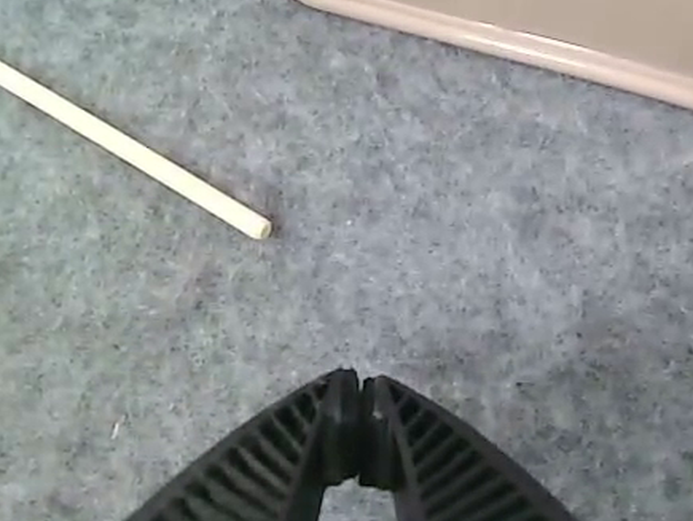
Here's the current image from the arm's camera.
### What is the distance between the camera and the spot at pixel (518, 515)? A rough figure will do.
That's 88 millimetres.

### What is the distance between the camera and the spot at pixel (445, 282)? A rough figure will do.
That's 167 millimetres.

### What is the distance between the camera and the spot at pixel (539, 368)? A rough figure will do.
That's 156 millimetres.

